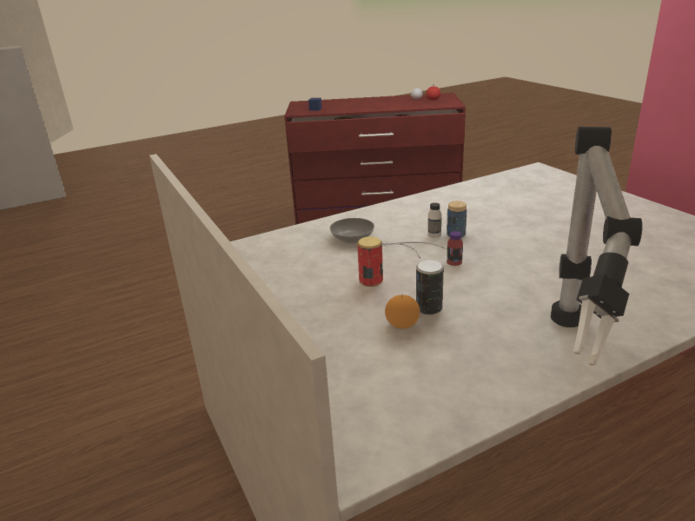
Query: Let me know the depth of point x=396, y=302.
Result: Approx. 1.31 meters
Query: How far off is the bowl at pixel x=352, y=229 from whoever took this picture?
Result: Approx. 1.83 meters
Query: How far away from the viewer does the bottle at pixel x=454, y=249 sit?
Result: Approx. 1.58 meters
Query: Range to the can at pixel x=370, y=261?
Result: Approx. 1.48 meters
